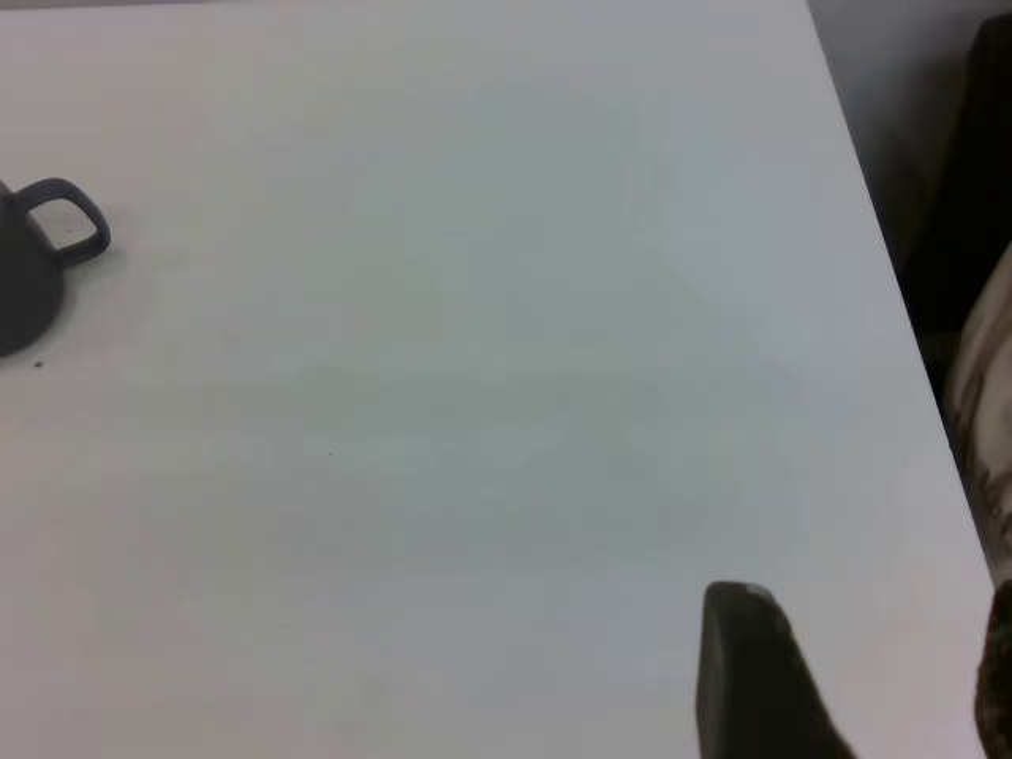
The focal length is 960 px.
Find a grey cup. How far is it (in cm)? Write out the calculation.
Pixel: (24, 279)
Edges: (55, 179), (55, 321)
Apparent size = 321 - 179 = 142 px
Physical size ≈ 8.3 cm
Depth = focal length · physical size / apparent size = 960 · 8.3 / 142 = 56.1 cm
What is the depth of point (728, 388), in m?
0.542
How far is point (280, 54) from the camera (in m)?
0.691
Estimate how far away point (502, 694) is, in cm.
45.7
